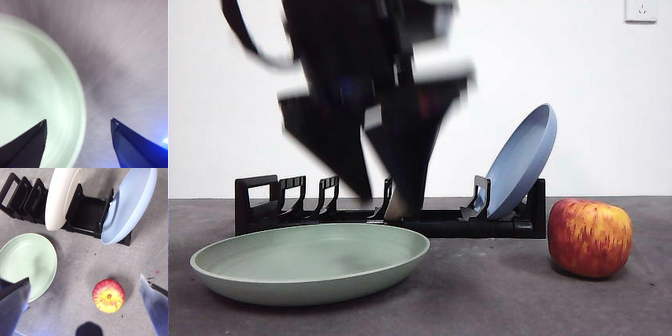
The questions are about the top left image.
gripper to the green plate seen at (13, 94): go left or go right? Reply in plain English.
Left.
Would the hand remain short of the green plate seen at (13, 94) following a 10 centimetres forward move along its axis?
no
